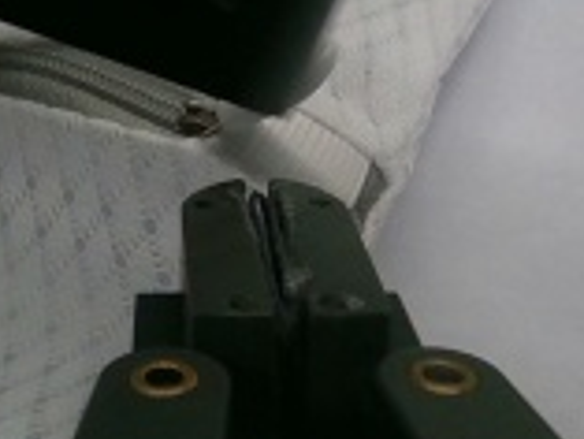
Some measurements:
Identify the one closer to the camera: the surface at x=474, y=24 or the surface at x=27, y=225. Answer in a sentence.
The nearer one is the surface at x=27, y=225.
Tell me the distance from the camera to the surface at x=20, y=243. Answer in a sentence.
The depth is 120 millimeters.
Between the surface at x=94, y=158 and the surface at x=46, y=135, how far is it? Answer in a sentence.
It's about 11 millimeters.
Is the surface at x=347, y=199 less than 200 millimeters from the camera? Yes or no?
yes
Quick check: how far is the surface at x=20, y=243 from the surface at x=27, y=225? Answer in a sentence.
It comes to 3 millimeters.
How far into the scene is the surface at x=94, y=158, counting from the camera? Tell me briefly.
Roughly 122 millimeters from the viewpoint.
